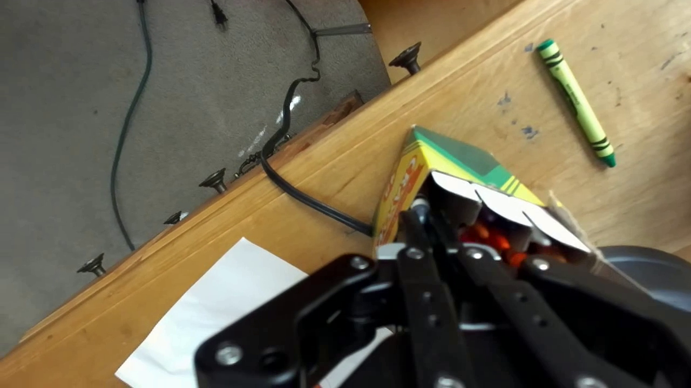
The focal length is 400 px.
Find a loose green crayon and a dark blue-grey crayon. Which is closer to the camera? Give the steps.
Loose green crayon: at (576, 103), depth ≈ 23.2 cm
Dark blue-grey crayon: at (420, 205), depth ≈ 17.1 cm
Compare the depths: 17.1 < 23.2
Closer to the camera: dark blue-grey crayon
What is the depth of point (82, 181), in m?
1.139
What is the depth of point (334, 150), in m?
0.266
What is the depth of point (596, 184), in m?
0.255
